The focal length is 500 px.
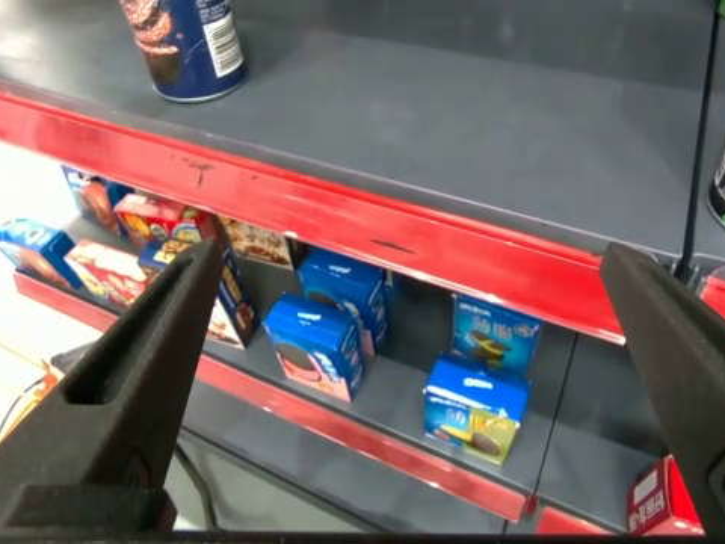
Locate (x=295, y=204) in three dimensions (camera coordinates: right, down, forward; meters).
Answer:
(-0.039, -0.039, 0.292)

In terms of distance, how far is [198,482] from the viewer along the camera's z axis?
3.148 ft

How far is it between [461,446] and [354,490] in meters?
0.36

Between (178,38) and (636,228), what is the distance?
0.912ft

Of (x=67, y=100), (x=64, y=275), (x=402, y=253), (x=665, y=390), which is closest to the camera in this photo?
(x=665, y=390)

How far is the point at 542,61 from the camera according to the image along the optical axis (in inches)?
12.80

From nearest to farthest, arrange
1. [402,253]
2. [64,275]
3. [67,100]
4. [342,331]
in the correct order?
[402,253] < [67,100] < [342,331] < [64,275]

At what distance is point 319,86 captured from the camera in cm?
33.1

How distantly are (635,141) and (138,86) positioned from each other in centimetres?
32.5

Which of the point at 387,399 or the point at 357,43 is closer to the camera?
the point at 357,43

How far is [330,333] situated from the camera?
0.54 meters

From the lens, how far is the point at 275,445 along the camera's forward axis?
35.62 inches

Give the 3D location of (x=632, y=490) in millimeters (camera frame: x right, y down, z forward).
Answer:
(279, 226, 503)

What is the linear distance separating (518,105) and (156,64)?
0.744 ft

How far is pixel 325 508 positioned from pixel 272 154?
74.0cm

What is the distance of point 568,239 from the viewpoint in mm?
240

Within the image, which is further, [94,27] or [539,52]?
[94,27]

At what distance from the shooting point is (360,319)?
57.9cm

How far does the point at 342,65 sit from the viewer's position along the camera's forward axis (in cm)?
34.4

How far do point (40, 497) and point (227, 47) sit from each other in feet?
1.02

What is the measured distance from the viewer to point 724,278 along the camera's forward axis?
219mm

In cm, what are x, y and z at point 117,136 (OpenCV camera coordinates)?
(-16.1, -8.9, 33.1)
